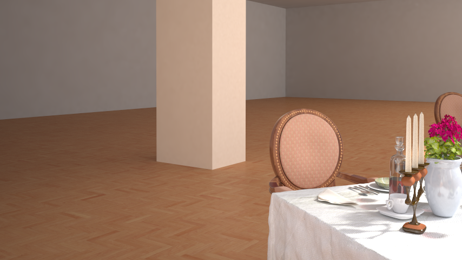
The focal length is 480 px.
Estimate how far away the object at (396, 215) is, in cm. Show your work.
Endpoints: (377, 210), (424, 210)
True size ≈ 14.2 cm
Size in pixels = 424 - 377 = 47 px
Depth = focal length · true size / size in pixels = 480 · 14.2 / 47 = 145.0 cm
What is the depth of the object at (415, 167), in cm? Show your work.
Endpoints: (422, 112), (417, 233)
True size ≈ 33.1 cm
Size in pixels = √((422 - 417)² + (233 - 112)²) = 121 px
Depth = focal length · true size / size in pixels = 480 · 33.1 / 121 = 131.3 cm
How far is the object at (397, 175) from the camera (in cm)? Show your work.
Endpoints: (402, 137), (387, 205)
True size ≈ 22.6 cm
Size in pixels = √((402 - 387)² + (205 - 137)²) = 70 px
Depth = focal length · true size / size in pixels = 480 · 22.6 / 70 = 155.0 cm
